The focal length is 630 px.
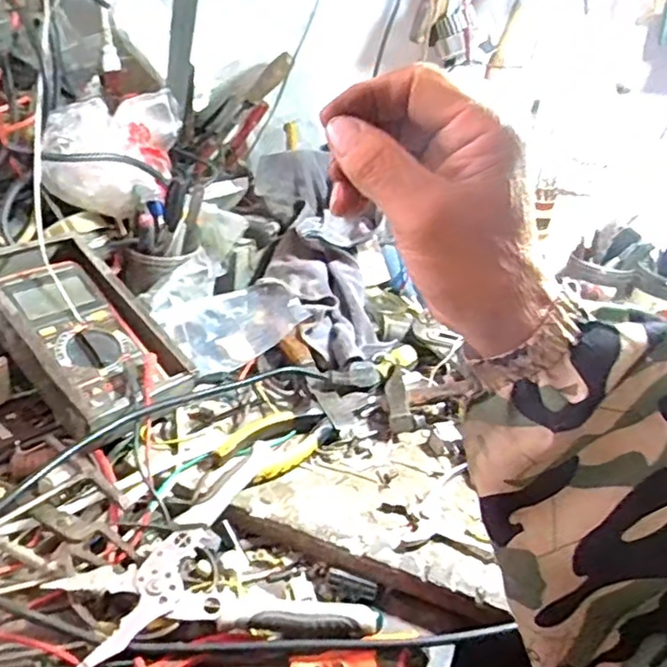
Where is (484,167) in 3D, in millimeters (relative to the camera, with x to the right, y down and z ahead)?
(60, -66, 251)

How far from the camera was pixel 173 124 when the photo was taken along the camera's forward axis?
28.58 inches

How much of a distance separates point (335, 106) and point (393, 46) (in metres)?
0.64

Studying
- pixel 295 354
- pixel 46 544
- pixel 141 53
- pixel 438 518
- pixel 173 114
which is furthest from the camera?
pixel 141 53

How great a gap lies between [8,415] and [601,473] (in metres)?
0.49

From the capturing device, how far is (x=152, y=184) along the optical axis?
69.6 cm

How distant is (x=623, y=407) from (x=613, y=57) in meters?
0.68

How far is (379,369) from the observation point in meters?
0.65

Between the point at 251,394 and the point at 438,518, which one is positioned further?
the point at 251,394

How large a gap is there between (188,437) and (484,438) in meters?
0.30

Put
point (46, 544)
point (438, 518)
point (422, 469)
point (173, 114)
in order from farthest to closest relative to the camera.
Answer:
point (173, 114), point (422, 469), point (438, 518), point (46, 544)

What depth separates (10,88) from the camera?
2.007 ft

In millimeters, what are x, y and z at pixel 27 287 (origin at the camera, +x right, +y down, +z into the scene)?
(-274, -42, 566)

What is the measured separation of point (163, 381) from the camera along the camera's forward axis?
0.53 m

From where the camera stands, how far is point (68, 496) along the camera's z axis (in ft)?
1.56

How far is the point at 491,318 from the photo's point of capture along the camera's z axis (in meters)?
0.27

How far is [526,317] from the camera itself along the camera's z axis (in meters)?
0.27

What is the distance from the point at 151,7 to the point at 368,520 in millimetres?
739

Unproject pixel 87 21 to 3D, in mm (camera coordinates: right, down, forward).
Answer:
(-302, -382, 775)

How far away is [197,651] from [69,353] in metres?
0.27

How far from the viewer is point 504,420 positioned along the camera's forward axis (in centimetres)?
28.3

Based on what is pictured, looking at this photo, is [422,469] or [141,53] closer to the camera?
[422,469]

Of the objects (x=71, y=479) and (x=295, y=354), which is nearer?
(x=71, y=479)
